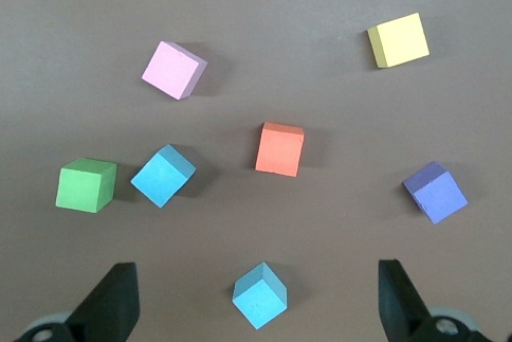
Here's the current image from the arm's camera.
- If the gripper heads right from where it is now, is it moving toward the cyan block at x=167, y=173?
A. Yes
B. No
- B. No
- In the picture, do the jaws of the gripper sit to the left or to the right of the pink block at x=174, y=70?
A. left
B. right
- B. right
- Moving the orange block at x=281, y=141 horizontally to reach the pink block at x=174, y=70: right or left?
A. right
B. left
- B. left
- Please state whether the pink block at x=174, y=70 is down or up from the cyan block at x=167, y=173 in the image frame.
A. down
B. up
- B. up
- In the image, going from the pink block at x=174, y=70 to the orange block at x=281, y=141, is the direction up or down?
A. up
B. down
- B. down
